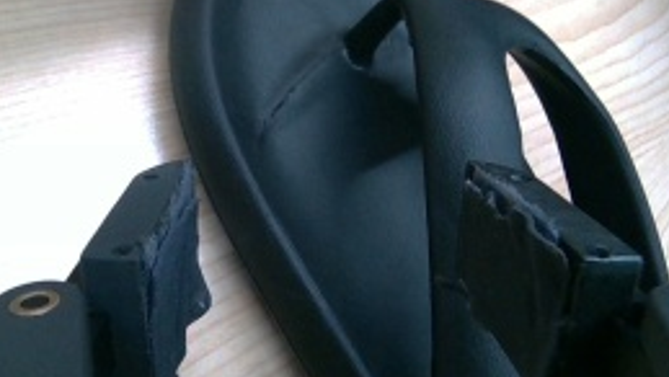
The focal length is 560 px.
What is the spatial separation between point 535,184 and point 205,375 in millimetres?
100

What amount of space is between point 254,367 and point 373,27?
112 millimetres

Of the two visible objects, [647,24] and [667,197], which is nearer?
[667,197]

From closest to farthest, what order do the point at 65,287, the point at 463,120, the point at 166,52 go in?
the point at 65,287 → the point at 463,120 → the point at 166,52

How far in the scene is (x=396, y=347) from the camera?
5.90 inches

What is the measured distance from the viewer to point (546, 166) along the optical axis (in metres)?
0.252

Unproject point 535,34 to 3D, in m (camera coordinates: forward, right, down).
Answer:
(0.171, 0.058, -0.045)

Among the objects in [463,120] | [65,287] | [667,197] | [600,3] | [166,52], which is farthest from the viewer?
[600,3]

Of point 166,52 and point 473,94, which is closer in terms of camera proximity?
point 473,94

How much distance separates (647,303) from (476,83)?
87 millimetres

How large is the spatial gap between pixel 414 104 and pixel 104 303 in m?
0.148

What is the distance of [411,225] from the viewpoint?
0.180 m

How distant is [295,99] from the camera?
174mm

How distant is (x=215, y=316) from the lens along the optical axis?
15.5 centimetres

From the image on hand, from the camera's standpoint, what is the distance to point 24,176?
140 mm

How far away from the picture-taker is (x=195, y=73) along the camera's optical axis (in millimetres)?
157

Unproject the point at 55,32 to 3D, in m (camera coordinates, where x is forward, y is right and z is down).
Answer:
(0.157, -0.082, -0.046)

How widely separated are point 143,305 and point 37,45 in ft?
0.384

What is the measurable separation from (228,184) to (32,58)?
6.7 centimetres

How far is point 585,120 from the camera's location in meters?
0.179

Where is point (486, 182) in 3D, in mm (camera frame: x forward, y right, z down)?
(97, 25, -1)

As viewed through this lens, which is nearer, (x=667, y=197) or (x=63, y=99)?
(x=63, y=99)

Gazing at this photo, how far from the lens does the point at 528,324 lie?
0.280ft
